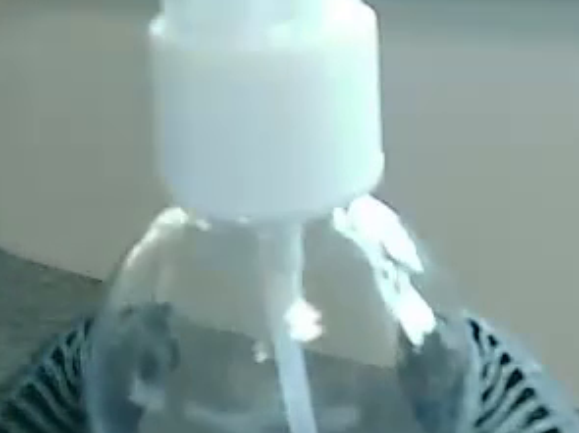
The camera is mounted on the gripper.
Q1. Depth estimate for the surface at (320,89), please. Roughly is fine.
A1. ~3 inches

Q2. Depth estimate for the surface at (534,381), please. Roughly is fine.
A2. ~4 inches

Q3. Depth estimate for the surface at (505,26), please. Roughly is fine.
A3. ~18 inches

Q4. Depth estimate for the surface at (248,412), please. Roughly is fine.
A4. ~4 inches

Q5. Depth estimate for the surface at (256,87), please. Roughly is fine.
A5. ~3 inches

